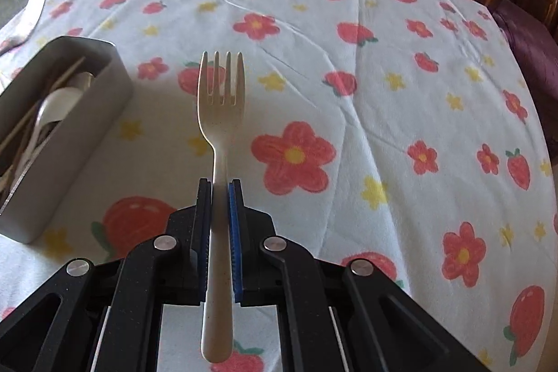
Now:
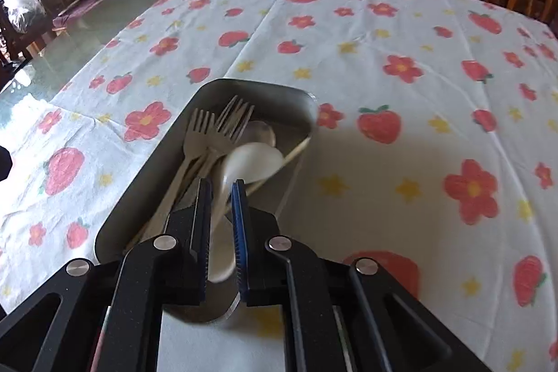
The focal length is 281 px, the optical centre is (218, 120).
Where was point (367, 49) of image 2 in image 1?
[227, 8]
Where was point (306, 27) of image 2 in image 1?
out of view
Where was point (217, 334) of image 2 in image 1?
[22, 249]
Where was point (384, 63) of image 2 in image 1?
[238, 21]
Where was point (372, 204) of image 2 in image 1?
[160, 152]
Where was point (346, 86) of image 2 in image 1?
[185, 41]
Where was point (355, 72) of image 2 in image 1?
[201, 29]
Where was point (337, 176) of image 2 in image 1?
[138, 123]
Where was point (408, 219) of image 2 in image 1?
[194, 173]
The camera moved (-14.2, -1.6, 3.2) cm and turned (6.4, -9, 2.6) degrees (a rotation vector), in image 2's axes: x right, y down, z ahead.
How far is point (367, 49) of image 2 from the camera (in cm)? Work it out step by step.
In image 1: (227, 8)
Lens distortion: too large to triangulate
Estimated depth ≈ 34.2 cm
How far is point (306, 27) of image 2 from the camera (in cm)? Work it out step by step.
In image 1: out of view, so can't triangulate
Estimated depth ≈ 41.3 cm
